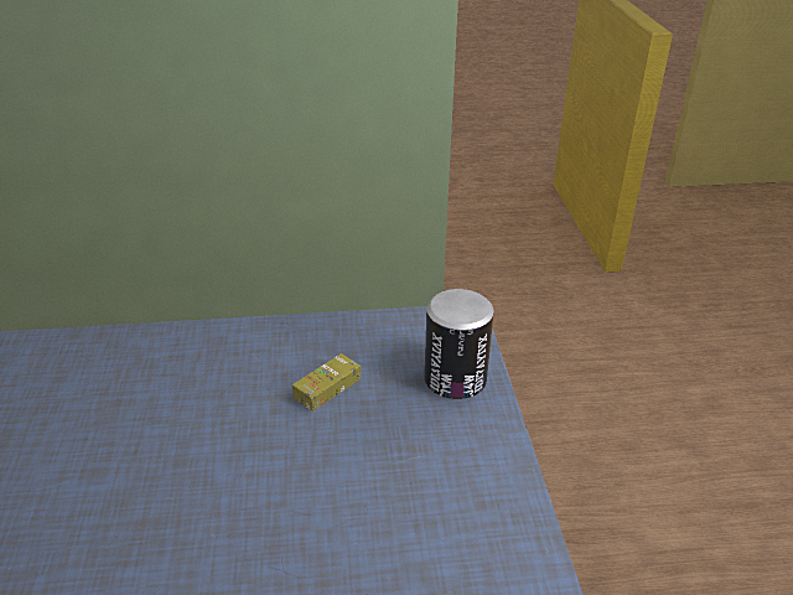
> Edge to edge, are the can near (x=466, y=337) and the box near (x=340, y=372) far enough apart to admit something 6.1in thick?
nope
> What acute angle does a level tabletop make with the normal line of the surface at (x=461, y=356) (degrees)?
~0°
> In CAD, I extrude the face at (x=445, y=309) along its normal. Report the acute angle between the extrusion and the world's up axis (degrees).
~0°
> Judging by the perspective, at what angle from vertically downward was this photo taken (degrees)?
~54°
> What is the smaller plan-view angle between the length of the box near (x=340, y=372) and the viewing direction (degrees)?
~43°
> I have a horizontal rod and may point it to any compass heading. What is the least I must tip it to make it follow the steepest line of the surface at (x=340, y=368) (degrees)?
~1°
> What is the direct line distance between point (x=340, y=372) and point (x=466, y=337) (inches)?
~6.3in
